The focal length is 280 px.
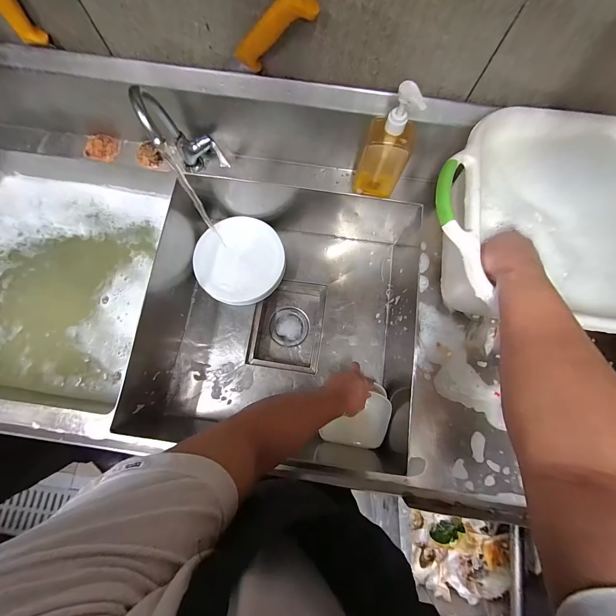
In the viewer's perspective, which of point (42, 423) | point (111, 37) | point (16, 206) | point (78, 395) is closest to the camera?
point (111, 37)

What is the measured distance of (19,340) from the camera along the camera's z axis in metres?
0.641

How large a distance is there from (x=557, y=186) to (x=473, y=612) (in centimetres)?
96.5

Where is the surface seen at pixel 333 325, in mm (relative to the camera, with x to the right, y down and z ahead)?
(68, 48, 750)

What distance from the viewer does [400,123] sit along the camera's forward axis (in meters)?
0.438

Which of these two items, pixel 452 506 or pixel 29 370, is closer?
pixel 452 506

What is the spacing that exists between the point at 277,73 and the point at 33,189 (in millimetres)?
702

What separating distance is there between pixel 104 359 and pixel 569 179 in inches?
37.48

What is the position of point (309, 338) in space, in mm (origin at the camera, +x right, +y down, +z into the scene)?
(5, 90, 815)

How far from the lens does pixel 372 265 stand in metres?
0.792

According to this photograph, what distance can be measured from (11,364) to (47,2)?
0.680 metres

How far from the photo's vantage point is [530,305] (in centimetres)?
32.2

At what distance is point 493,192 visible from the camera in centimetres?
44.9

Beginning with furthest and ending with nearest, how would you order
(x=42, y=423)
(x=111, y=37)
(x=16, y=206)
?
(x=16, y=206) > (x=42, y=423) > (x=111, y=37)

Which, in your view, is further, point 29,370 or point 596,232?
point 29,370

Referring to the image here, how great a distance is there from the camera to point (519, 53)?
1.295 ft

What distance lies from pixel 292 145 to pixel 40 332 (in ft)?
2.308

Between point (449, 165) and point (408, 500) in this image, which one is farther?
point (408, 500)

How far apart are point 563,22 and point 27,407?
1.015 m

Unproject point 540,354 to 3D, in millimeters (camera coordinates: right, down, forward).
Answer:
(235, 47, 283)

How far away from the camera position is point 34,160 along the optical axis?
0.717 meters

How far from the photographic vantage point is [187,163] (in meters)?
0.600

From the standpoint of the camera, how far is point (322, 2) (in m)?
0.371
